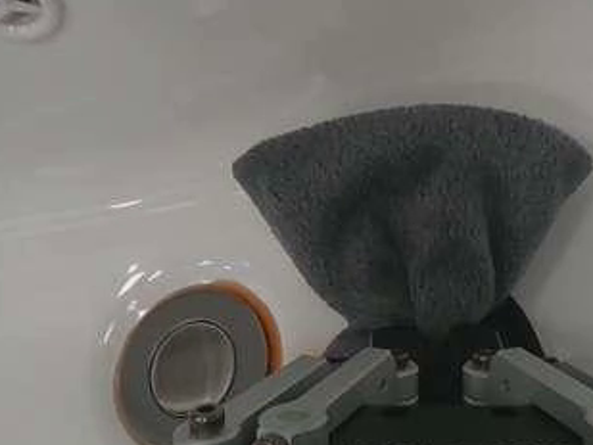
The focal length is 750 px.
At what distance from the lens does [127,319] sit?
289 millimetres

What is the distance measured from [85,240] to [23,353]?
1.94 inches

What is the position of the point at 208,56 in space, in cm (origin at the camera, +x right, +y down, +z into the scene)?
(-2.7, -5.2, 23.7)

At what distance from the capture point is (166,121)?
26.0 cm

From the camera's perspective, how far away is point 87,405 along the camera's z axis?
0.287 metres

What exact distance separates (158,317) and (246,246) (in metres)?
0.043

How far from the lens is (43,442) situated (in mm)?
289

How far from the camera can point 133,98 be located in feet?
0.837

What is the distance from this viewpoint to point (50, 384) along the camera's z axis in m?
0.294

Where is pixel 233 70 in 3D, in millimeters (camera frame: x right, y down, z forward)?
(-20, -49, 240)

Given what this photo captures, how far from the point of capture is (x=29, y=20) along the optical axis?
0.235 metres

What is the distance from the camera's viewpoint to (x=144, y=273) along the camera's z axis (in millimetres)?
287

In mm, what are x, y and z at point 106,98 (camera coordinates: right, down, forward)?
(-63, -42, 257)

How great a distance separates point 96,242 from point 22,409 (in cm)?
6.7

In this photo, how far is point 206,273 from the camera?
280mm

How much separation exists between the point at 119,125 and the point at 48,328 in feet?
0.283

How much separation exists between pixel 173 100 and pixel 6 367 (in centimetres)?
12.7
